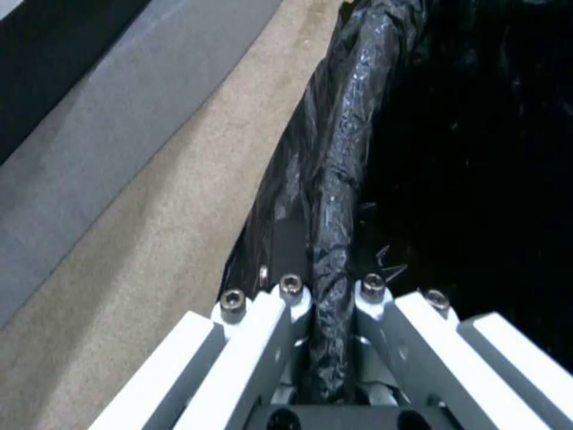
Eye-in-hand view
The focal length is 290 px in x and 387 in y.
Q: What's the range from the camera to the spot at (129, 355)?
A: The depth is 40.1cm.
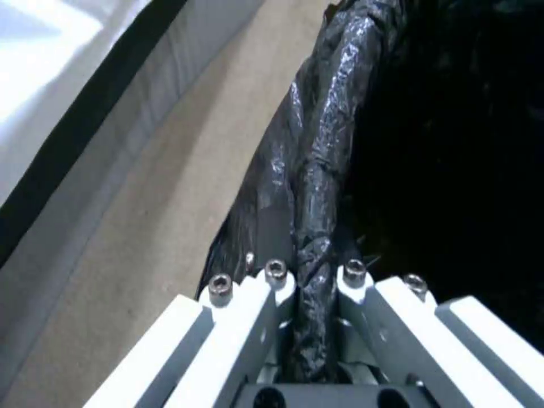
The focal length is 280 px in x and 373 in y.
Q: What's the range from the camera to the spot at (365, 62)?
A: The depth is 11.9cm.
